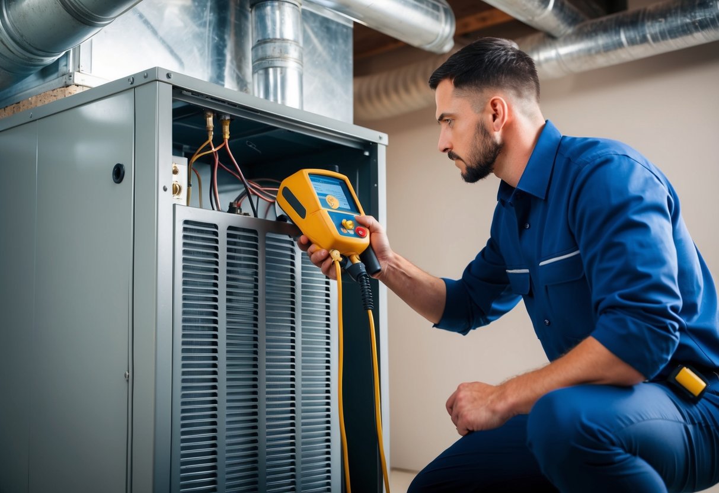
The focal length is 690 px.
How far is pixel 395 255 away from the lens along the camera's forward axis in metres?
1.55

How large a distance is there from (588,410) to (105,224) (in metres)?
0.92

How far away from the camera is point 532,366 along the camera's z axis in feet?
9.84

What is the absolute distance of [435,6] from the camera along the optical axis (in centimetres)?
234

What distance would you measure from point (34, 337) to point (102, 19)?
2.24 feet

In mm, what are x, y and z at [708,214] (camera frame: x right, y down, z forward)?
(1325, -123, 2623)

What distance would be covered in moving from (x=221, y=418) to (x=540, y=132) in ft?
2.76

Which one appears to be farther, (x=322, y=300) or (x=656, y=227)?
(x=322, y=300)

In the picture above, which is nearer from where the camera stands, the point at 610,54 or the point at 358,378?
the point at 358,378

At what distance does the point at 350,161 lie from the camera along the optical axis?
1.78 meters

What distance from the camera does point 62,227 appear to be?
1.42m

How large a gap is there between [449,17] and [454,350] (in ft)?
5.02

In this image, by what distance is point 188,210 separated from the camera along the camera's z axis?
4.22 feet

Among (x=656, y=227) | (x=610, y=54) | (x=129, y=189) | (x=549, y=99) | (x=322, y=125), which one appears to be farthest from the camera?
(x=549, y=99)

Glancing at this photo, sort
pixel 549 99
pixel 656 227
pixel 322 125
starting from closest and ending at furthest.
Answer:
pixel 656 227 < pixel 322 125 < pixel 549 99

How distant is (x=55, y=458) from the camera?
138 centimetres

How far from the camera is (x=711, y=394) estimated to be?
44.8 inches

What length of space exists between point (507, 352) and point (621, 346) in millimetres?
2074

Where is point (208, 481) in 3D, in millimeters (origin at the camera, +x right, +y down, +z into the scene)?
(-285, 444, 1303)

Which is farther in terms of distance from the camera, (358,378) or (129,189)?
(358,378)

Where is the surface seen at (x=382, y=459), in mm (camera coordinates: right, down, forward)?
(51, 469, 1519)

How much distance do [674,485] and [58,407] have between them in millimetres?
1140

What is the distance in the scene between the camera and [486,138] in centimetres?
138
